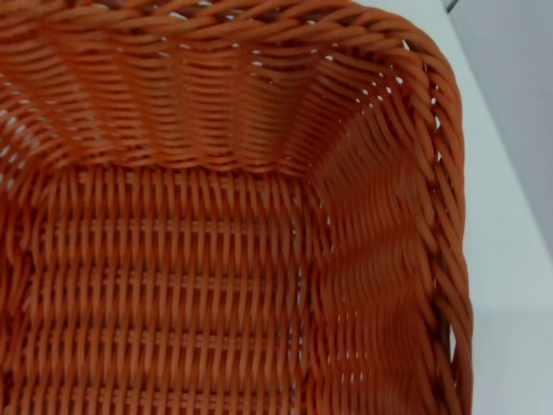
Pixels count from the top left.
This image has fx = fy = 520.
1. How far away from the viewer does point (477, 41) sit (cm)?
29.6 centimeters
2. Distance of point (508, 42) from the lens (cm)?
27.3 centimeters
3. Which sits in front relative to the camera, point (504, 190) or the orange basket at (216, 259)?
The orange basket at (216, 259)
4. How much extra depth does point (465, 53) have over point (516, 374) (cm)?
4.4 centimeters
